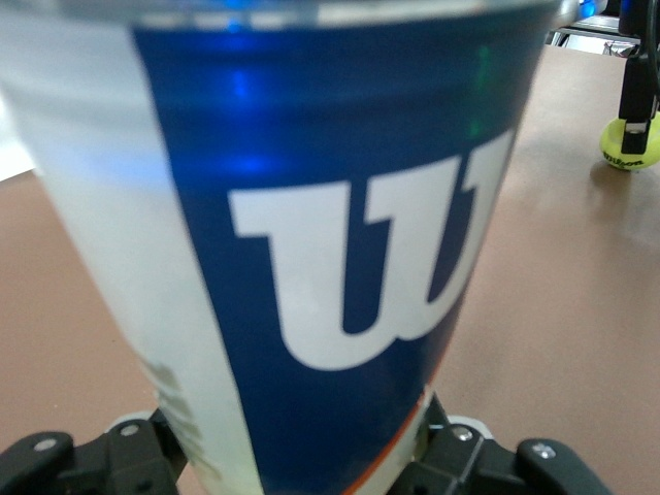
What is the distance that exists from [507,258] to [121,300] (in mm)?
317

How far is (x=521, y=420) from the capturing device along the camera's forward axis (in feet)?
0.731

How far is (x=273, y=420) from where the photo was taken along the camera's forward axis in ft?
0.272

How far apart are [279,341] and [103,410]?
19.4 centimetres

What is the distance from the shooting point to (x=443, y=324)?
3.81 inches

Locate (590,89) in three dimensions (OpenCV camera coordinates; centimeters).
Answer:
(45.8, -29.0, 70.5)

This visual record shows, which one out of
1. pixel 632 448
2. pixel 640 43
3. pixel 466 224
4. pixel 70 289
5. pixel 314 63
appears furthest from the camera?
pixel 640 43

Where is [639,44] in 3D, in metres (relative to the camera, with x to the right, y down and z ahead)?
(0.290, -0.196, 0.377)

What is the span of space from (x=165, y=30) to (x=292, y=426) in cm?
7.5

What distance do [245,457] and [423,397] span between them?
50mm

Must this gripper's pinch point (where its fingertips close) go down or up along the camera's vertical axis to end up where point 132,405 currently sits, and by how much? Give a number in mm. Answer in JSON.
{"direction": "down", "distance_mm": 22}

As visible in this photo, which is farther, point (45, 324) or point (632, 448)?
point (45, 324)

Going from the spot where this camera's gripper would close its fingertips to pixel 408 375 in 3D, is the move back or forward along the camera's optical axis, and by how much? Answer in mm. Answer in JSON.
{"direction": "back", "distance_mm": 69}

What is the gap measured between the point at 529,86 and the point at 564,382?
0.731 feet

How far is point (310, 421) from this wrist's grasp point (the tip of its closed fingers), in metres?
0.083

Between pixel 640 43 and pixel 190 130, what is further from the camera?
pixel 640 43

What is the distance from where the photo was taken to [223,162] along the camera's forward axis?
6.1 cm

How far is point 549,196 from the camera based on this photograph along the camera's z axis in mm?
411

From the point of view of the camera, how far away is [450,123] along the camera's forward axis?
62 millimetres

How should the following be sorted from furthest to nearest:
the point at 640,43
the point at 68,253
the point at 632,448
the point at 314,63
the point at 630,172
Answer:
the point at 630,172, the point at 640,43, the point at 68,253, the point at 632,448, the point at 314,63

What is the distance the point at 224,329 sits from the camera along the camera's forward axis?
69 mm

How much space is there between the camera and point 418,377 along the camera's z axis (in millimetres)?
100

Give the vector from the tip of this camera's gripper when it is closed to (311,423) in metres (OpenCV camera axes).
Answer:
(0.006, -0.025, -0.079)

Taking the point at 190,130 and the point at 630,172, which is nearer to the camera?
the point at 190,130

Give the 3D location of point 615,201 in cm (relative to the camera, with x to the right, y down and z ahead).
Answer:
(29.2, -5.2, 41.0)

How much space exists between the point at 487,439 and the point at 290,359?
0.069 m

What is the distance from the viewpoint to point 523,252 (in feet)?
1.110
